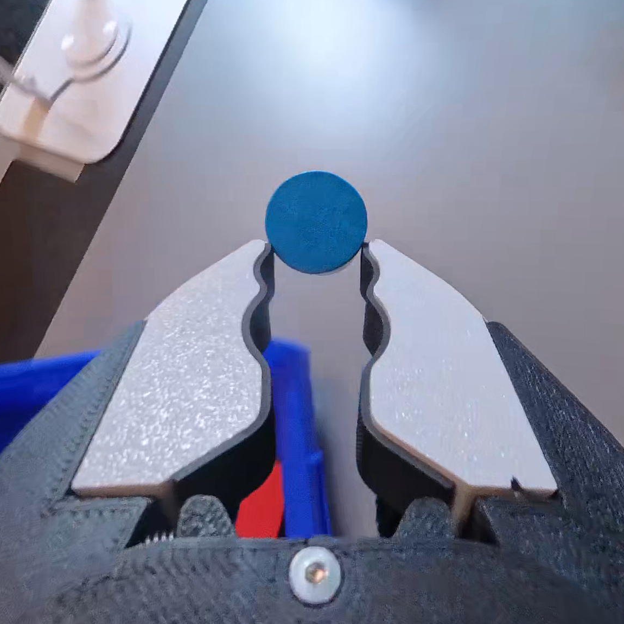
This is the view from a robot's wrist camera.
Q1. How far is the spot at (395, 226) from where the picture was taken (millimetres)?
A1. about 301 millimetres

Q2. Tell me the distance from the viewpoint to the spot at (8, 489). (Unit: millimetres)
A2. about 65 millimetres

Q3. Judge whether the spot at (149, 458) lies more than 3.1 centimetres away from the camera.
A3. yes

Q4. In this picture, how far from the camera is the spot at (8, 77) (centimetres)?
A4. about 37.0 centimetres

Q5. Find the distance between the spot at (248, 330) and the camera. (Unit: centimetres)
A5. about 9.4 centimetres

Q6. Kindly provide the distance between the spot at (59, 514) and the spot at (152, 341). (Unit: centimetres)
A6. about 3.5 centimetres

